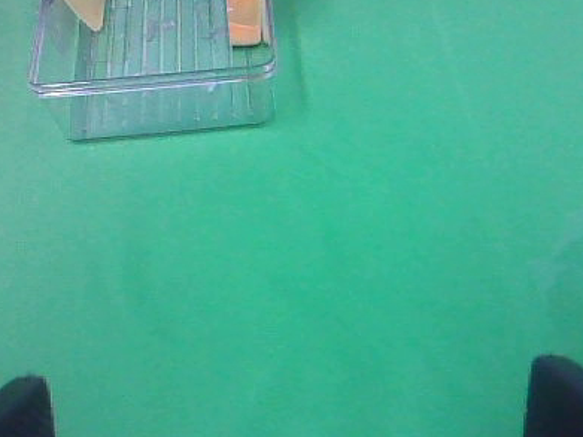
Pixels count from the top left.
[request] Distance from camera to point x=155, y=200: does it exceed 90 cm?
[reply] No.
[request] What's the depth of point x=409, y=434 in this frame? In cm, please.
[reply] About 33.2 cm.
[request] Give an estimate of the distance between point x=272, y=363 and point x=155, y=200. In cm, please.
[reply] About 11.7 cm.
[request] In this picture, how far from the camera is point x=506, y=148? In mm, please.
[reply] About 421 mm.
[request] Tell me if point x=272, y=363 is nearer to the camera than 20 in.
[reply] Yes.
